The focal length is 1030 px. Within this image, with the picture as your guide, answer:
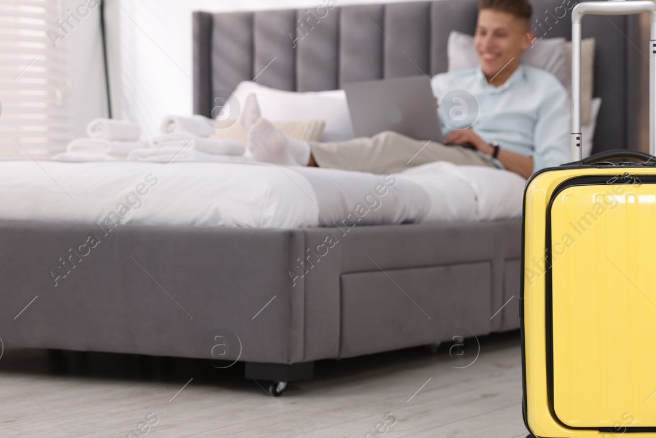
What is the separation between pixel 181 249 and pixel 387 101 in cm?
139

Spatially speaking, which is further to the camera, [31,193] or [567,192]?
[31,193]

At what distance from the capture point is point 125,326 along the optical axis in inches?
100

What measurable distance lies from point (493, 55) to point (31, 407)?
232 centimetres

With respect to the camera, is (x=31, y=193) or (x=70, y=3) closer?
(x=31, y=193)

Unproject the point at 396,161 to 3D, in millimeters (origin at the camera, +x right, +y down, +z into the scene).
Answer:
(220, -184, 3330)

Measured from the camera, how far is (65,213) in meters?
2.66

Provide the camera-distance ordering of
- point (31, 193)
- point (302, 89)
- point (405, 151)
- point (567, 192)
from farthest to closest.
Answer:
point (302, 89) > point (405, 151) > point (31, 193) > point (567, 192)

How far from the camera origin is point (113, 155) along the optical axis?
9.80 ft

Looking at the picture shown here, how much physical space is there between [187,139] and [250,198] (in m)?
0.52

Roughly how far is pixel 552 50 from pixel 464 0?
0.50 metres

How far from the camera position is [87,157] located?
2.86 metres

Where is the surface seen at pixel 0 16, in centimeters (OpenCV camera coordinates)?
(-148, -91, 468)

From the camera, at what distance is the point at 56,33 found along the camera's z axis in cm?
493

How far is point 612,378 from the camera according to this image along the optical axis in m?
1.66

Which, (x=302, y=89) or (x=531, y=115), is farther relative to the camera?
(x=302, y=89)

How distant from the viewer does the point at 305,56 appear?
454cm

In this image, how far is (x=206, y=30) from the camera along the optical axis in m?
4.74

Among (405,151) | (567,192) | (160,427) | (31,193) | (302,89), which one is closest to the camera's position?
(567,192)

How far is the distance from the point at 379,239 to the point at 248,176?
1.33ft

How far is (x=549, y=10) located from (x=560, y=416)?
8.88 ft

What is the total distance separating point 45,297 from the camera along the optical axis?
2642 millimetres

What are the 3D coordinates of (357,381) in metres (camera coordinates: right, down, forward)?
(0.08, 0.42, 2.66)
